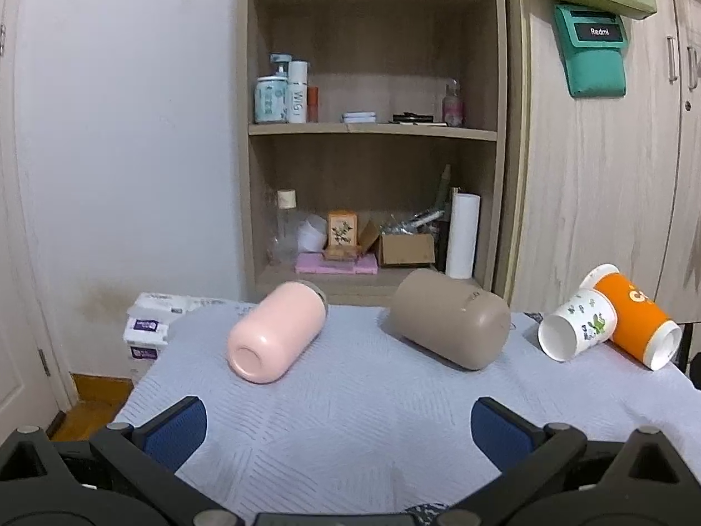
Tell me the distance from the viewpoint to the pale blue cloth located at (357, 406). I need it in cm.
33.2
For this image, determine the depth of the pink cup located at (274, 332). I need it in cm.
34.9
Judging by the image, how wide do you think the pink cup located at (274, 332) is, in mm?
60
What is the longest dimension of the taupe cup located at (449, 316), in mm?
119
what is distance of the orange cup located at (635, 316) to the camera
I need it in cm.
37.6
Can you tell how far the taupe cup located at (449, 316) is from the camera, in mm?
365
